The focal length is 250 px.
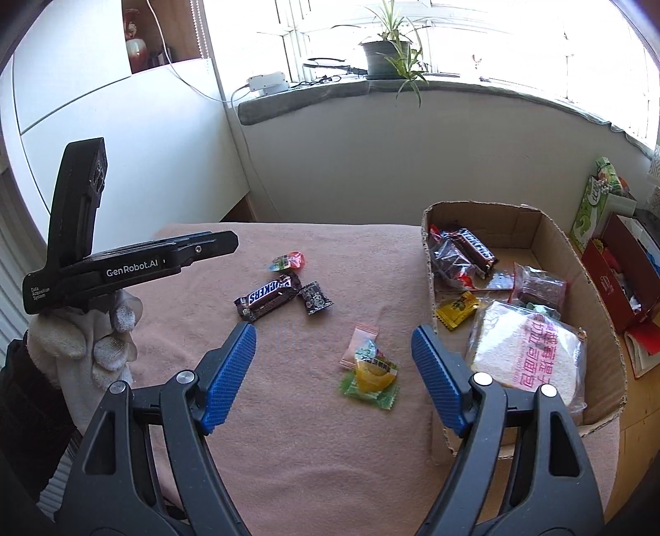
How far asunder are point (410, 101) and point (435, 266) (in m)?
0.528

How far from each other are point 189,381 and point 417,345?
0.093 meters

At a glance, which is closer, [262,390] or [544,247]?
[262,390]

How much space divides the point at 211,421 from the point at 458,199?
787 millimetres

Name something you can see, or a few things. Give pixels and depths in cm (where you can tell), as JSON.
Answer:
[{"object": "yellow-green candy", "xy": [371, 377], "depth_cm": 18.8}, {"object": "cardboard box", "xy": [594, 289]}]

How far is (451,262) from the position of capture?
22.8 cm

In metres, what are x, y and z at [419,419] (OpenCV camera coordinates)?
(0.069, 0.126, 0.163)

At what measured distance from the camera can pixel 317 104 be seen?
61.3cm

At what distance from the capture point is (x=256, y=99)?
0.642 metres

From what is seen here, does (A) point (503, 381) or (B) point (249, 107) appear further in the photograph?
(B) point (249, 107)

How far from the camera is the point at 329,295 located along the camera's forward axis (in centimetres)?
28.5

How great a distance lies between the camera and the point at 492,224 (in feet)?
0.889

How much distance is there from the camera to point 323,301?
27.0 cm

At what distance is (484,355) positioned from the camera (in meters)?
0.153

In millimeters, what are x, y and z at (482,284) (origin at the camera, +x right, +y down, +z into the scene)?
(166, 27, 244)

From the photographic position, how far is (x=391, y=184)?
72.1 cm

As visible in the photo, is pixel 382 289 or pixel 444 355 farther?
pixel 382 289

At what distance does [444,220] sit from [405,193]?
474 millimetres
